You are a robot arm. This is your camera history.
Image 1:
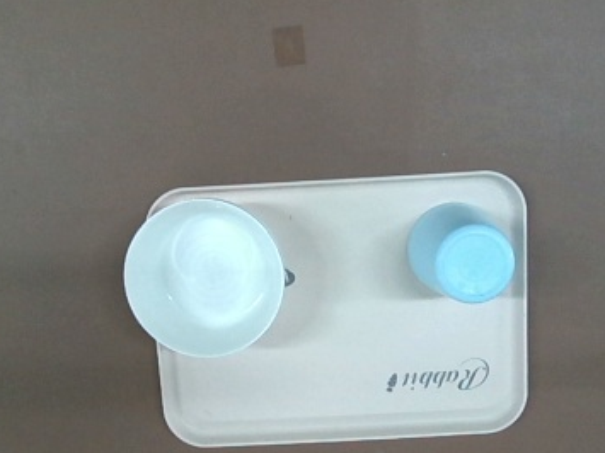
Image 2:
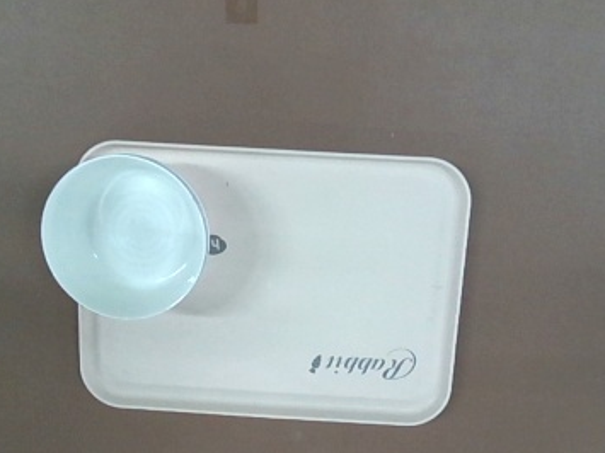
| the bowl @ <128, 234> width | 12 centimeters |
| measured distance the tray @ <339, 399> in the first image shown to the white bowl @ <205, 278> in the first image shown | 15 centimeters |
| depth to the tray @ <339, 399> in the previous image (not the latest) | 56 centimeters |
